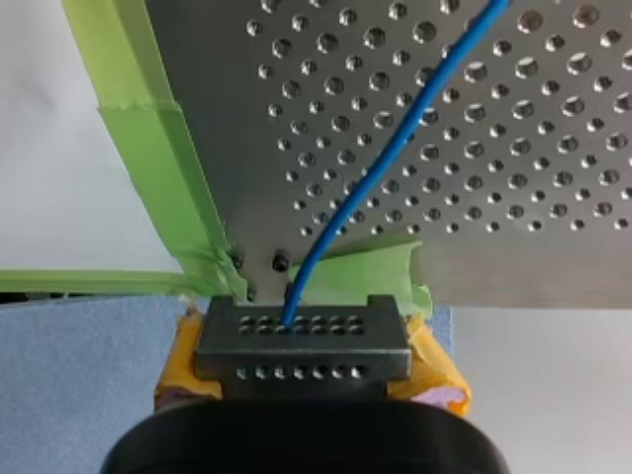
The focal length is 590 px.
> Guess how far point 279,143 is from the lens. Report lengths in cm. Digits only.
30.3
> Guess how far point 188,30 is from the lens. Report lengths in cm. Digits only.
26.5
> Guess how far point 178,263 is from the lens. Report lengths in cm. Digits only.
38.5
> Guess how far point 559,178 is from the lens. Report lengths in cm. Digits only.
29.7
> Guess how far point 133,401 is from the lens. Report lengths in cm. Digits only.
47.6
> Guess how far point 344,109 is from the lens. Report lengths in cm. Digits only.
28.1
